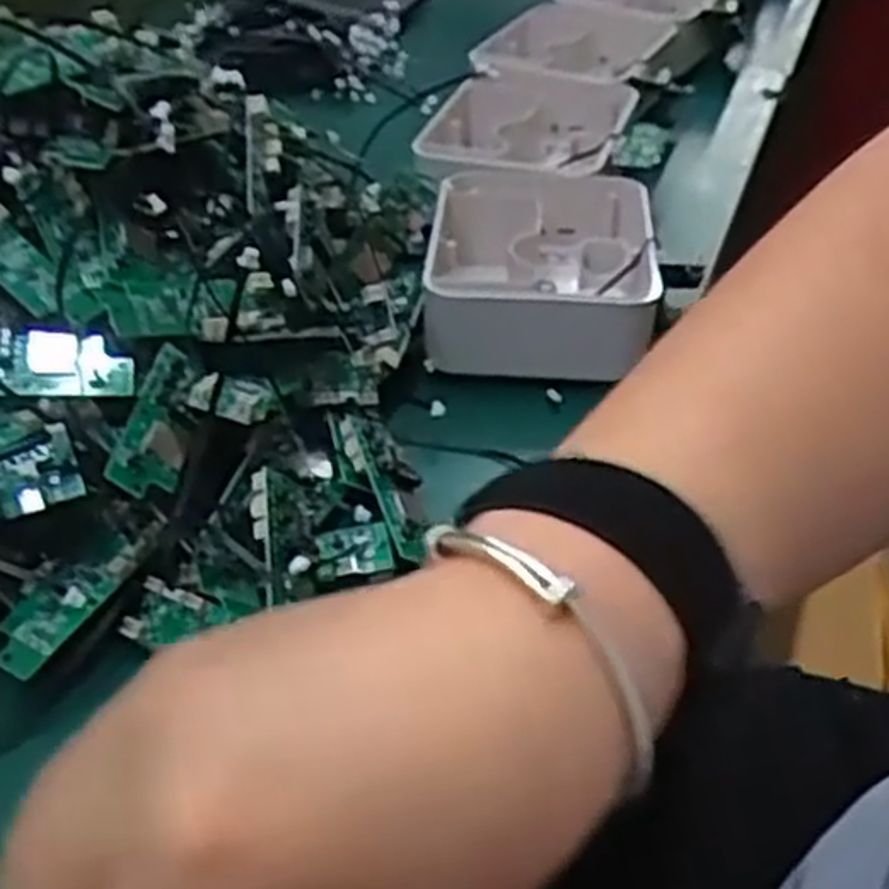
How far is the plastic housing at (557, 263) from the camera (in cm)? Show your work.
Endpoints: (422, 275), (661, 275)
True span ≈ 11.2 cm
Apparent span = 661 - 422 = 239 px
Focal length ≈ 1140 px
Depth = focal length * true span / apparent span = 1140 * 11.2 / 239 = 53.4 cm
